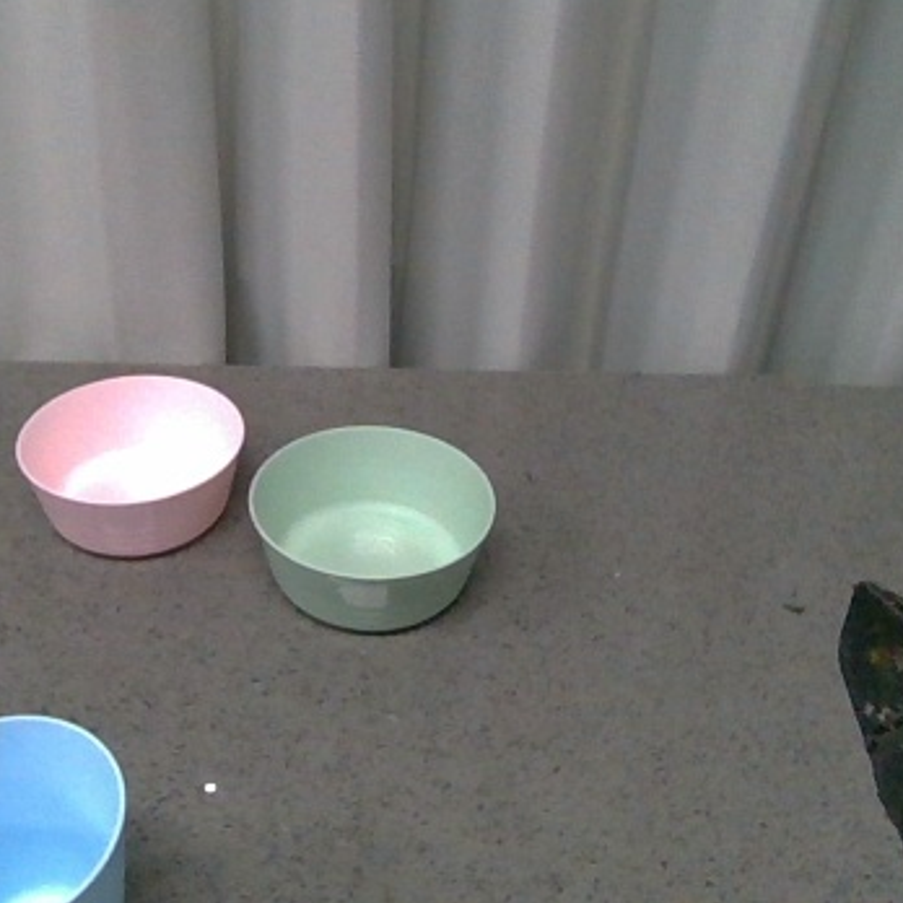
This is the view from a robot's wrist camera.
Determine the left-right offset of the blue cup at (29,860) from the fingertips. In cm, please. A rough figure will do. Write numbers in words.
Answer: Left eleven centimetres.
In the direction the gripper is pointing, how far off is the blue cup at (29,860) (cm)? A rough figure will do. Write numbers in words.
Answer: Sixteen centimetres.
